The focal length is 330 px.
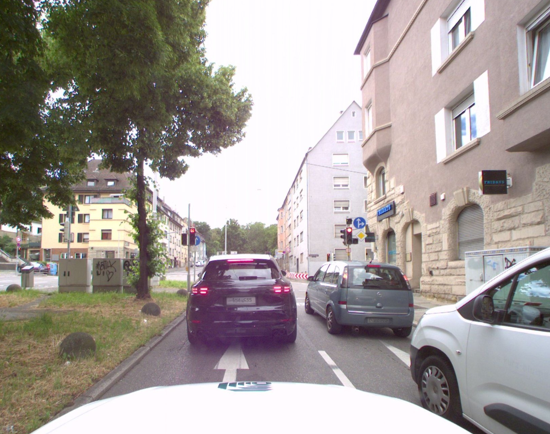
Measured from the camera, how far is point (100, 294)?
10.1 meters

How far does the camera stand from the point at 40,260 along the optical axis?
46465 millimetres

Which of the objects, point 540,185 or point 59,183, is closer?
point 540,185

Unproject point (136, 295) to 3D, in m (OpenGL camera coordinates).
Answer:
(-4.48, -2.48, -9.90)

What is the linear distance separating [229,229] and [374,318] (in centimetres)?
5617

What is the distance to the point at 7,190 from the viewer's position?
9.35m

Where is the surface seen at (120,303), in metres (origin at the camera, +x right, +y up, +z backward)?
(-4.30, -2.36, -8.45)

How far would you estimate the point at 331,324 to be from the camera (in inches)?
275

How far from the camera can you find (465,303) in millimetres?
3104

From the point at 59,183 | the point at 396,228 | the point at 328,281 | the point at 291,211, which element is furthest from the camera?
the point at 291,211

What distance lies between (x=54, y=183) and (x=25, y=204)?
1.63m

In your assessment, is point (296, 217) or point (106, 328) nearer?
point (106, 328)

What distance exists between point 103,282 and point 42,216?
12.3 feet

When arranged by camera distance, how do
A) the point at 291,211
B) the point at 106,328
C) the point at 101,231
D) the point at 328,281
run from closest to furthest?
the point at 106,328
the point at 328,281
the point at 101,231
the point at 291,211

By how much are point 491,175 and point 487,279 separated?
7.93m

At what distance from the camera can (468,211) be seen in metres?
11.4

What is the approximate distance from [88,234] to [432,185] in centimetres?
4569

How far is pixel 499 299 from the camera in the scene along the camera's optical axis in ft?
8.94

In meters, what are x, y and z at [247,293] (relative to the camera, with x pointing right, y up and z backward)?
(-0.45, -1.21, -5.11)

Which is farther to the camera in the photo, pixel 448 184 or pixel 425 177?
pixel 425 177

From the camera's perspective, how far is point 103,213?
4584 centimetres

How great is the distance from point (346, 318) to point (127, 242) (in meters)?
47.2

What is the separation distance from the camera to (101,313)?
265 inches
